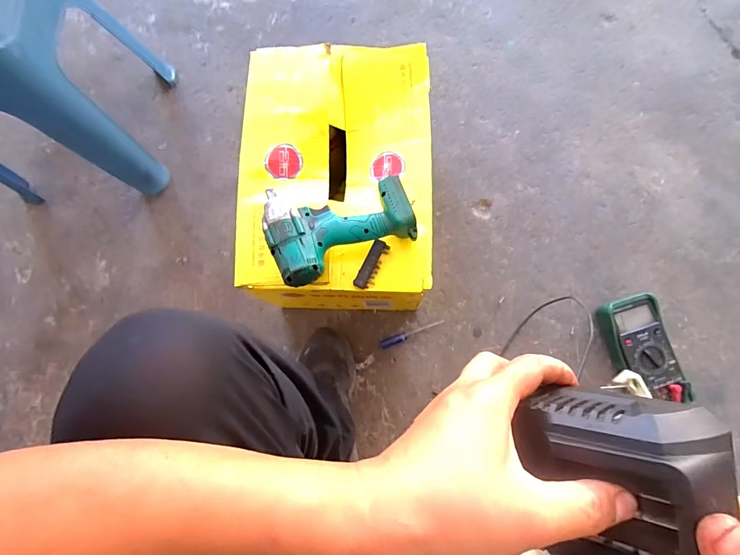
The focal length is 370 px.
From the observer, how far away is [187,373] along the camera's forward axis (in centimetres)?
24.9

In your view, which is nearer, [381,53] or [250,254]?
[250,254]

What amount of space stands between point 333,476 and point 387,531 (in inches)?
1.36

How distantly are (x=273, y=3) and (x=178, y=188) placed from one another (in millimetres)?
505

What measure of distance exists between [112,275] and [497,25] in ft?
3.26

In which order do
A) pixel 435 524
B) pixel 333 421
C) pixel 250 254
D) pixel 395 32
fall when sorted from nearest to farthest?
pixel 435 524 → pixel 333 421 → pixel 250 254 → pixel 395 32

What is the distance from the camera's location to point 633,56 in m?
0.81

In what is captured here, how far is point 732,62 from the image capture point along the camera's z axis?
30.66 inches

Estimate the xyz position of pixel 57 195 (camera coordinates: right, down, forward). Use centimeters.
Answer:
(-64.3, -16.9, 80.0)

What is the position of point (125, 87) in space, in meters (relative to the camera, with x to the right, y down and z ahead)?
(-0.549, -0.425, 0.870)

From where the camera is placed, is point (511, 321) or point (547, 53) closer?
point (511, 321)

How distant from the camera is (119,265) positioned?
0.78 metres

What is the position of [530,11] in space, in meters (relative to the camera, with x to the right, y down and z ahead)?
(0.370, -0.610, 0.850)

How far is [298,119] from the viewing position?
58.0cm

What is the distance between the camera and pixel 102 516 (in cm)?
16.7

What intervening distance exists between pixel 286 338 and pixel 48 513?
1.806ft

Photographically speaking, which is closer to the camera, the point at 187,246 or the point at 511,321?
the point at 511,321

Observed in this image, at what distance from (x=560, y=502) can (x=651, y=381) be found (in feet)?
2.01

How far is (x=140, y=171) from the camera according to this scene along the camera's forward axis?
749 mm

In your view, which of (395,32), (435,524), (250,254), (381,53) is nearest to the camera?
(435,524)

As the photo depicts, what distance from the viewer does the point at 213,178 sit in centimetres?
80.6

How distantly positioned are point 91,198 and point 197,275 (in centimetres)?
30.4

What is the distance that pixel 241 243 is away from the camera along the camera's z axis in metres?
0.54
